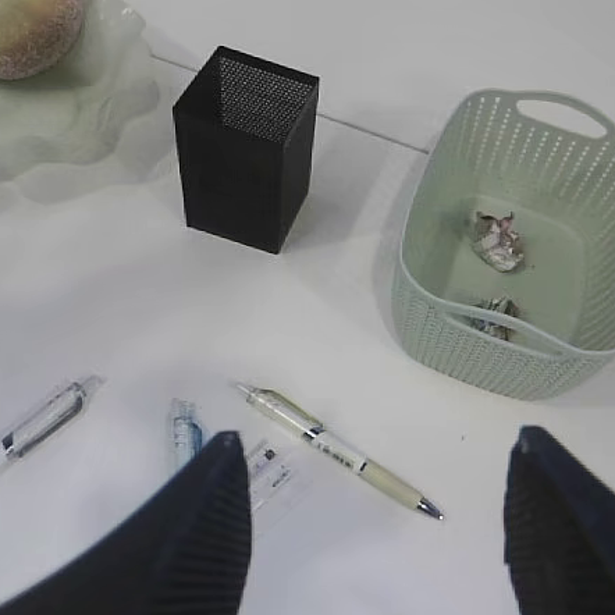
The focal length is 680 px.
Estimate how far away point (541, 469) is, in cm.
9.9
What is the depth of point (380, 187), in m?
0.556
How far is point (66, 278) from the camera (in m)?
0.463
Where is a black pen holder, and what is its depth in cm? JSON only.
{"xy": [245, 114], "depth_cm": 49.5}
